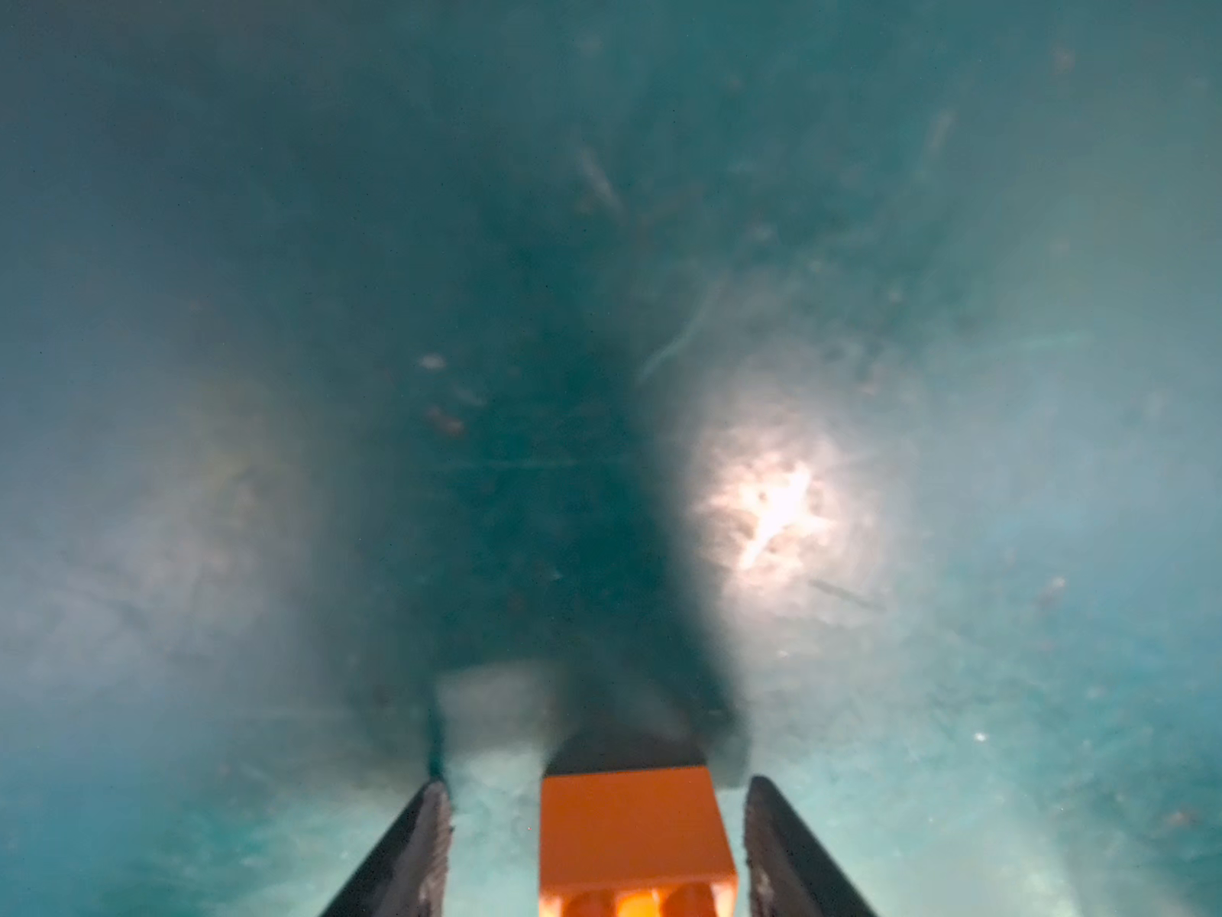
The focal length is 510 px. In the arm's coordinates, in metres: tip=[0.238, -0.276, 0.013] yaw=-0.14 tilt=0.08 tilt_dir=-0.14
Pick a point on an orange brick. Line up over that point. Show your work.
Orange brick: pixel (633, 842)
Spot straight below the gripper: (597, 774)
Error right in the picture: about 0.005 m
Error up in the picture: about 0.001 m
Picture right, in the arm's axes = (cos(yaw), sin(yaw)) = (cos(-0.14), sin(-0.14)) = (0.990, -0.140)
Picture up, in the arm's axes = (-sin(yaw), cos(yaw)) = (0.140, 0.990)
Move = error right * picture right + error up * picture up = 0.005 * (0.990, -0.140) + 0.001 * (0.140, 0.990) = (0.005, 0.000) m
Goal = tip + move = (0.238, -0.276) + (0.005, 0.000) = (0.243, -0.276) m
Length of the move = sqrt(0.005^2 + 0.000^2) = 0.005 m
Already lined up (within 0.02 m)? 0.005 < 0.02, so yes
